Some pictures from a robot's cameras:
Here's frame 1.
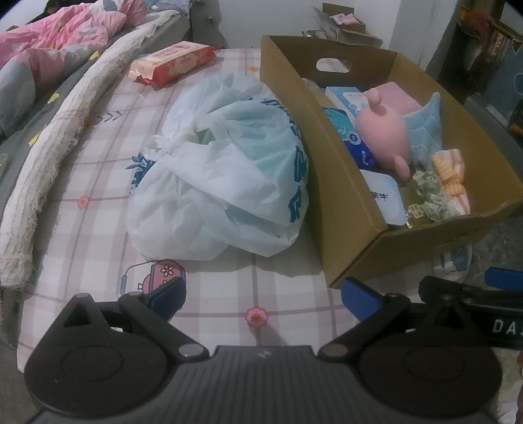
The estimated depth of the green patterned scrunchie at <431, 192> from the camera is 9.0 inches.
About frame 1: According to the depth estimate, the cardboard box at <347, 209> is 6.8 inches from the camera.
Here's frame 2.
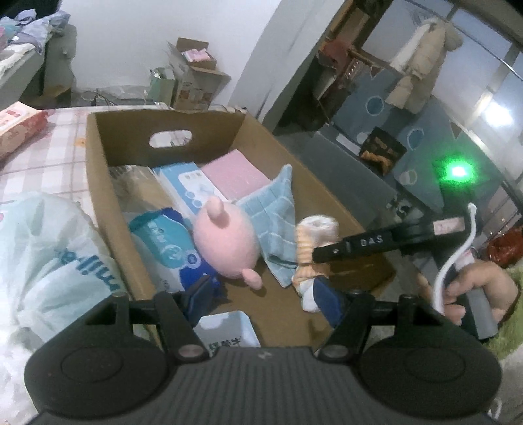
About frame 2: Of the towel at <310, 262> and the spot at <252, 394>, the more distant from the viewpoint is the towel at <310, 262>.
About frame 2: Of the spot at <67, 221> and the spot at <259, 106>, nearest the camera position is the spot at <67, 221>.
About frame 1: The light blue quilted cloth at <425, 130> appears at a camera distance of 11.5 inches.
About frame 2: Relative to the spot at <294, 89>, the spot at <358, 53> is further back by 18.4 inches.
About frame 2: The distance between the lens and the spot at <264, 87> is 60.0 inches.
